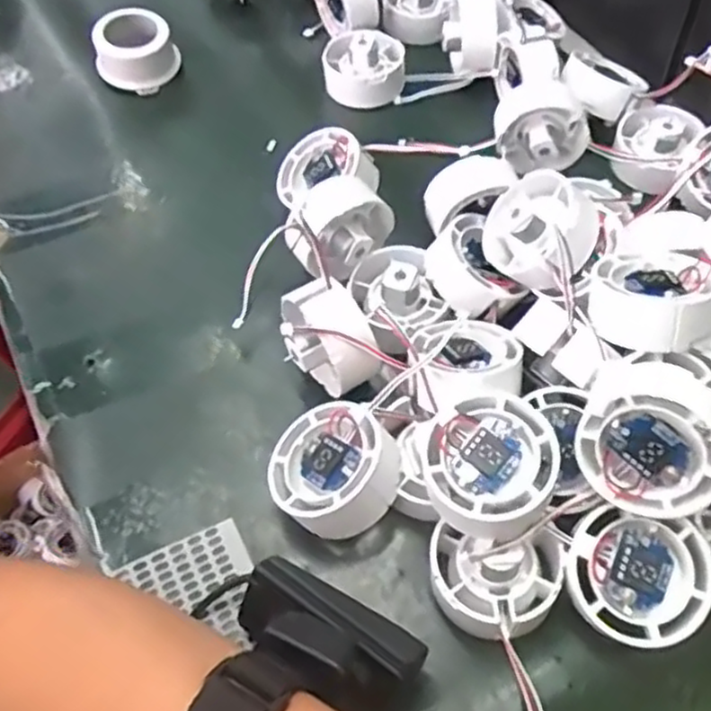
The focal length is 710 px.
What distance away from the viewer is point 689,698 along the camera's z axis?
0.28m

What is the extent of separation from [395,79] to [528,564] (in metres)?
0.33

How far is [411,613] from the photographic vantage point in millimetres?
307

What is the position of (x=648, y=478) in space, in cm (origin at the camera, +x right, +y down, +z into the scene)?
(11.1, 4.7, 26.6)

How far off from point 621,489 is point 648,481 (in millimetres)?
11

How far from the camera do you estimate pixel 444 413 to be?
0.968 feet

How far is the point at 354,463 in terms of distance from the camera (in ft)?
1.00

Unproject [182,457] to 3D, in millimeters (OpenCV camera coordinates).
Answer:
(-82, 48, 348)

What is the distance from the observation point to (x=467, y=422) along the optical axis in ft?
0.96

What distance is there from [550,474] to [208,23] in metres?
0.46

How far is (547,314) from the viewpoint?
33.9 cm

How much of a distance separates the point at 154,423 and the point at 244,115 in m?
0.26

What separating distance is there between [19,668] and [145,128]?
34.0cm

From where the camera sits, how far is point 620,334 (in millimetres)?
299

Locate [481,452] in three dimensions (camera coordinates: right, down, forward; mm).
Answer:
(51, 39, 285)

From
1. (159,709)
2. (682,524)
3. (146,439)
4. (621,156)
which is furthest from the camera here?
(621,156)

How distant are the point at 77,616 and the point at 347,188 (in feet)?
0.73

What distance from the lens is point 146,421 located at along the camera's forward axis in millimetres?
361

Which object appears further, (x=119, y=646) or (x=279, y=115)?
(x=279, y=115)

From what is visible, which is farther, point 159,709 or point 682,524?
point 682,524

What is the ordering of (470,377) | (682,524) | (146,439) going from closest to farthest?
(682,524) < (470,377) < (146,439)

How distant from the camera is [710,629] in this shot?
0.29 metres
